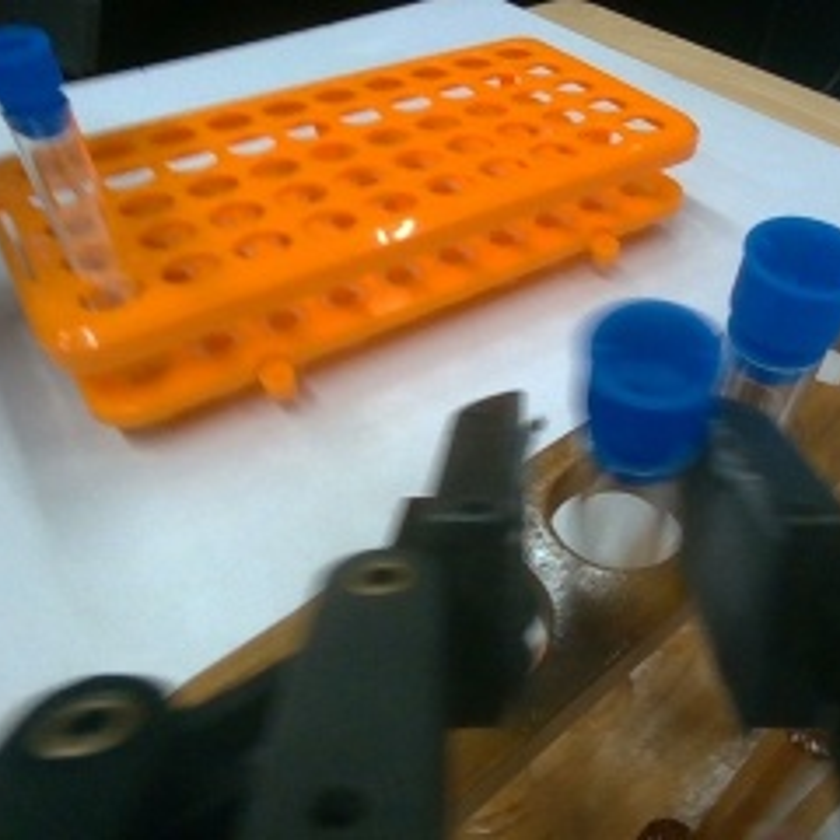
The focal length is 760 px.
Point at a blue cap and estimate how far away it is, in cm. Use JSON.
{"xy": [652, 341], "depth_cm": 7.3}
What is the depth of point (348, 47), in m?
0.481
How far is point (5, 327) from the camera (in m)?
0.279
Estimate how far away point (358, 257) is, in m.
0.237
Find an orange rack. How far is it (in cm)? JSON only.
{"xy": [327, 204], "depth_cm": 25.1}
